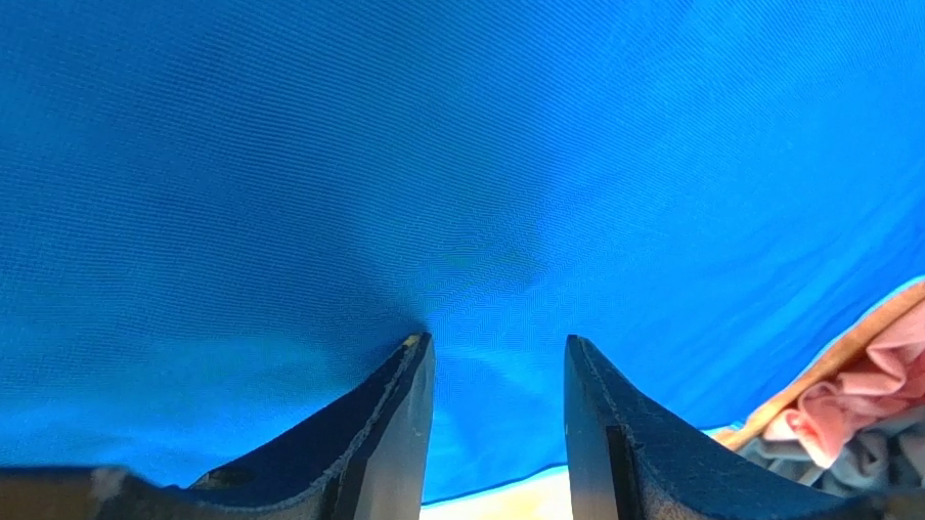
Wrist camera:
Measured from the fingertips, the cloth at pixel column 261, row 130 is 8 cm away.
